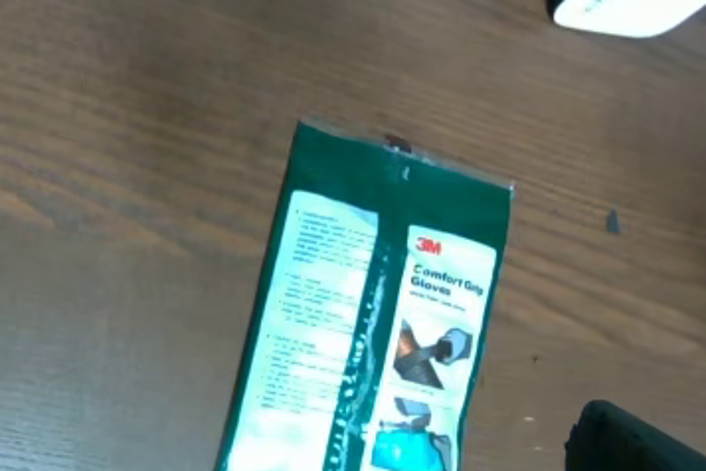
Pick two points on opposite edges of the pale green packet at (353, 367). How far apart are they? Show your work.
True size ≈ 12.9 cm
Edge pixels: (248, 342), (468, 395)
Apparent size = √((468 - 248)² + (395 - 342)²) = 226 px
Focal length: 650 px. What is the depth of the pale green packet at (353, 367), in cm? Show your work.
Depth = focal length · true size / apparent size = 650 · 12.9 / 226 = 37.1 cm
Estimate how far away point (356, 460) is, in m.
0.343
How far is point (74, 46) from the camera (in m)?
0.355
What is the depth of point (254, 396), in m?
0.342
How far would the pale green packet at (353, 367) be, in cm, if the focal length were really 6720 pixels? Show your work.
Depth = focal length · true size / apparent size = 6720 · 12.9 / 226 = 383.6 cm
